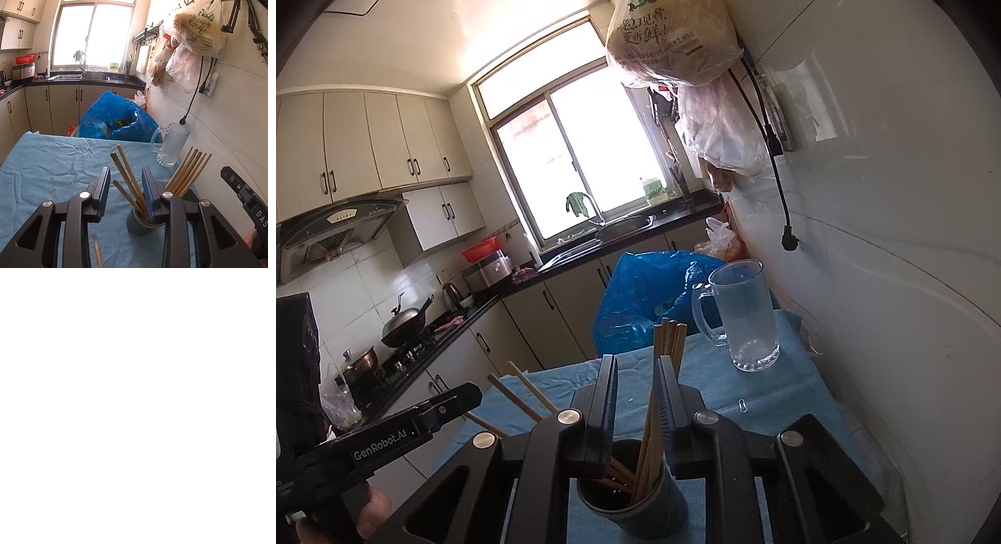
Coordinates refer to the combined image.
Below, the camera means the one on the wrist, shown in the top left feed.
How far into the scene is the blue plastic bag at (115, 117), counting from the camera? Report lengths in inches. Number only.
30.4
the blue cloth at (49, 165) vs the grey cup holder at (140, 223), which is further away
blue cloth
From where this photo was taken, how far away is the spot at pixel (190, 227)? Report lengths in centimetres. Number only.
25.3
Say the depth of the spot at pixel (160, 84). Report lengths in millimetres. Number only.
962
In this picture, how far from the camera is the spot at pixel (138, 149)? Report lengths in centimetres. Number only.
52.0
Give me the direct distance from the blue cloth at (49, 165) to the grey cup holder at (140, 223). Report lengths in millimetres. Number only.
331
